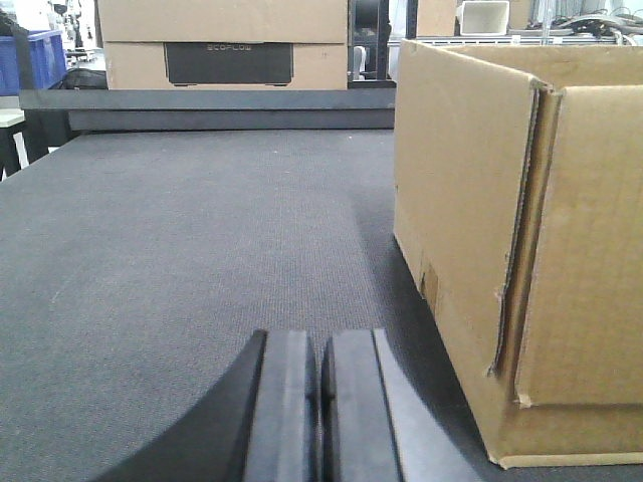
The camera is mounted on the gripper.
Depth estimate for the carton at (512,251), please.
Approximately 21.9 centimeters.
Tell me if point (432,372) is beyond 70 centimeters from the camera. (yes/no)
no
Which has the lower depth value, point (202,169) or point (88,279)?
Point (88,279), I think.
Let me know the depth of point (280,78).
About 100.7 centimeters.
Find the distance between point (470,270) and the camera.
27.4 centimeters or so.
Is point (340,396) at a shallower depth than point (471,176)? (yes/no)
yes
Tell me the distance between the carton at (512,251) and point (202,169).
About 61.7 centimeters, straight-line.
